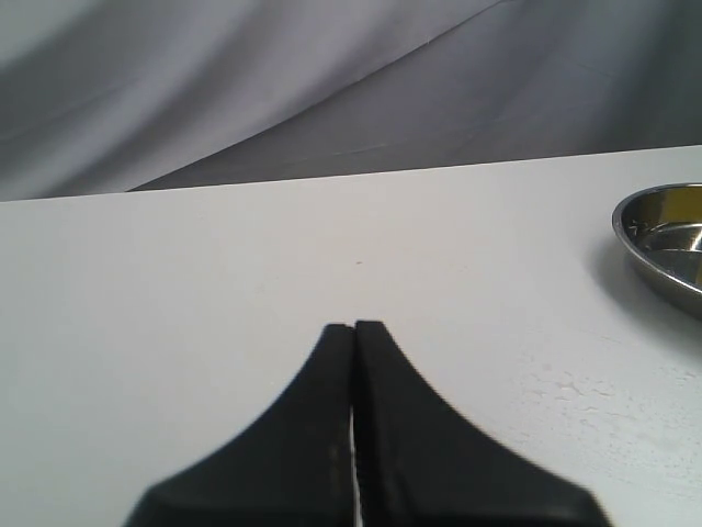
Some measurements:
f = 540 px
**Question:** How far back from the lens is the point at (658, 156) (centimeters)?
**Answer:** 74.1 cm

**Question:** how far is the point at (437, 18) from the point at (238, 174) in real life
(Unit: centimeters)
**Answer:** 55.9 cm

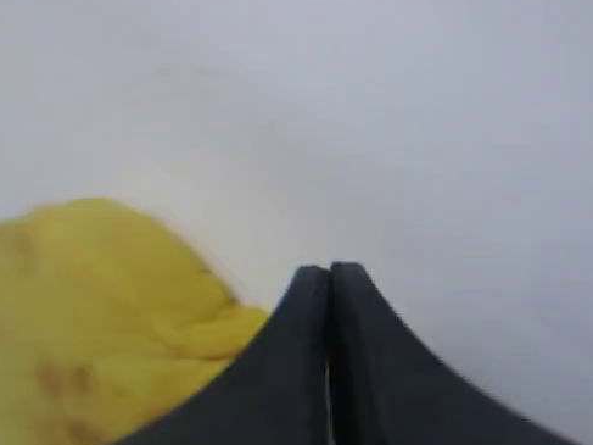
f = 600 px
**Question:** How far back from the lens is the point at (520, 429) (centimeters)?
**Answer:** 7.4 cm

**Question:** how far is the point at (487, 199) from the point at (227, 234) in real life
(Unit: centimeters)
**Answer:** 9.6 cm

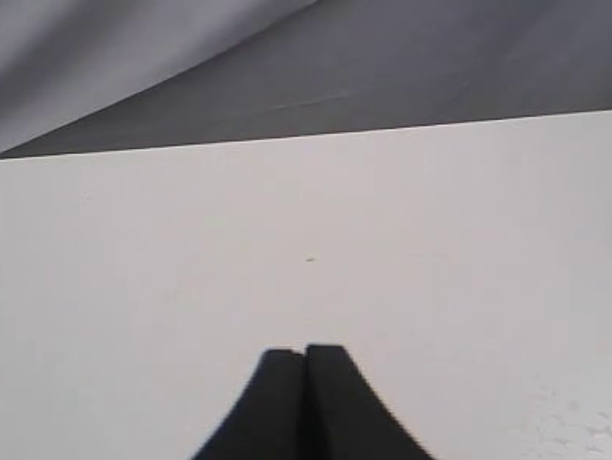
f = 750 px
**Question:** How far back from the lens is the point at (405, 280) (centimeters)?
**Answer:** 49.0 cm

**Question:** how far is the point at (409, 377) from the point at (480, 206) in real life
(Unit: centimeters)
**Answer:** 20.8 cm

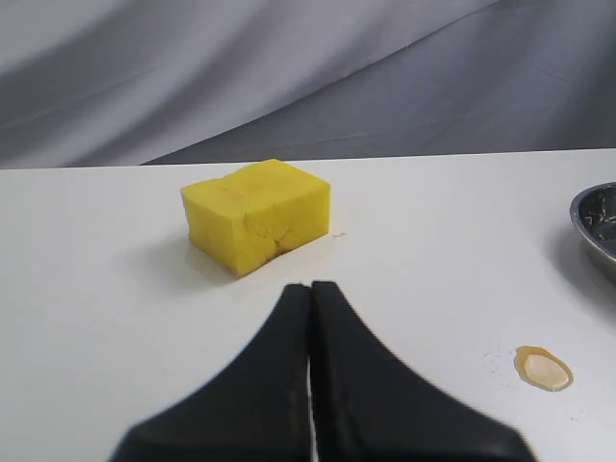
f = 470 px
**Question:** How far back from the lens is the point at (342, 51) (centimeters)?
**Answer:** 116.9 cm

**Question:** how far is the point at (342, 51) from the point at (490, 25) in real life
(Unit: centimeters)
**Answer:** 37.6 cm

